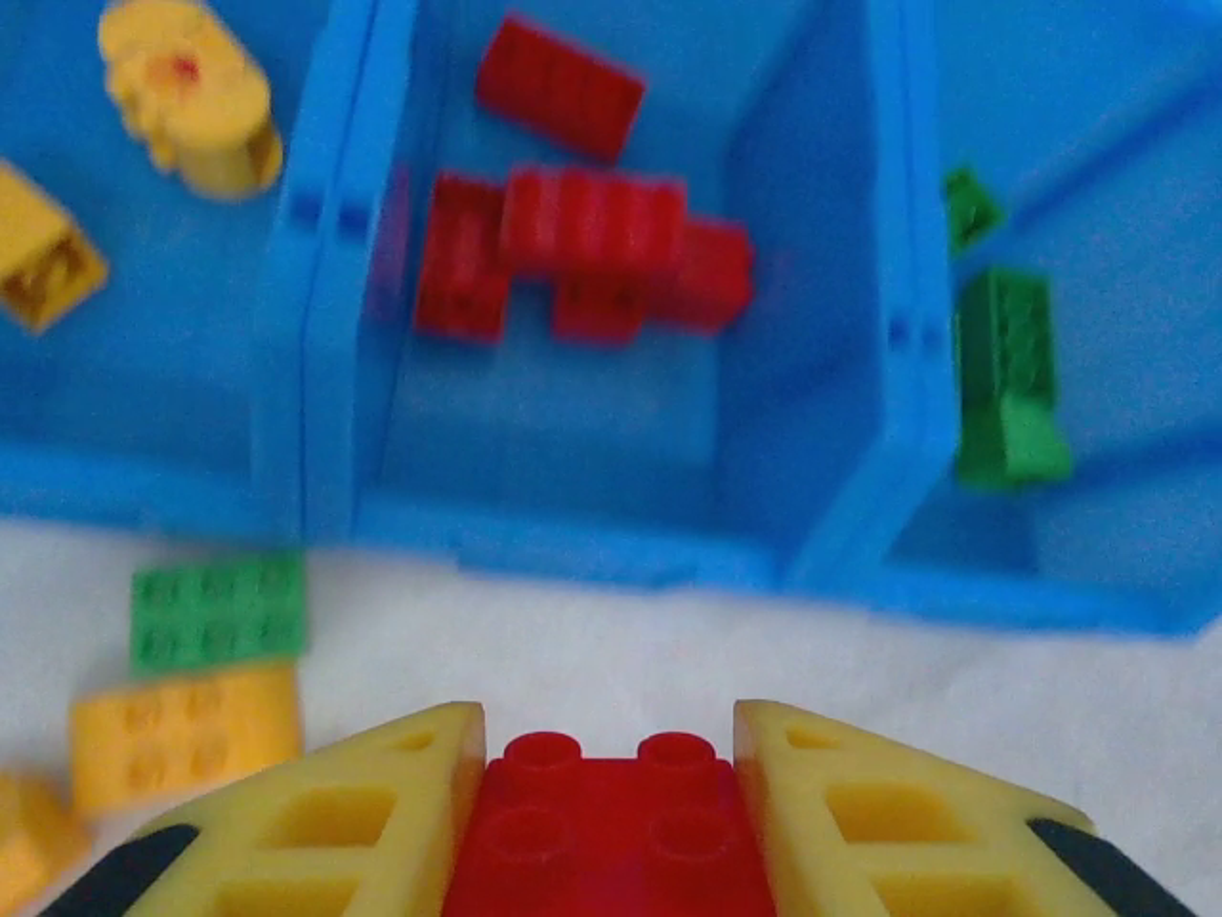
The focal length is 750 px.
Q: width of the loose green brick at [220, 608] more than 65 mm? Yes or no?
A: no
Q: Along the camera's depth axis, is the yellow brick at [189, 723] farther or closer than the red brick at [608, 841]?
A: farther
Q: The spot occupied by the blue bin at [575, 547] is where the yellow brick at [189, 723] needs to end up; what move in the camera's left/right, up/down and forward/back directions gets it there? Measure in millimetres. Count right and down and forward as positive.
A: +113, -52, +1
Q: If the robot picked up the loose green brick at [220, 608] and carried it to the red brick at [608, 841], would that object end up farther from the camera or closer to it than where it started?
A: closer
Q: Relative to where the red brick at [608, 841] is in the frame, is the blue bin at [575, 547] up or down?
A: up
